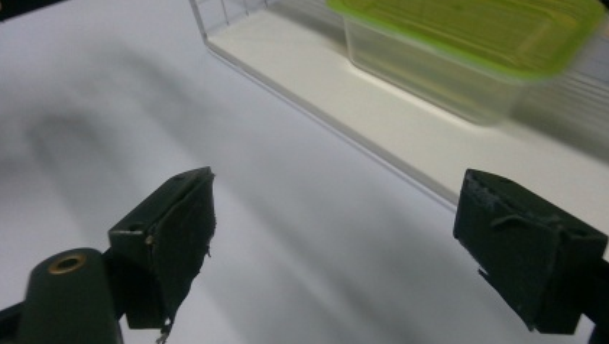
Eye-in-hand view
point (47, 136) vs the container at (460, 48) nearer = container at (460, 48)
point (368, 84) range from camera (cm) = 24.1
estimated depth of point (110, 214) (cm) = 20.1
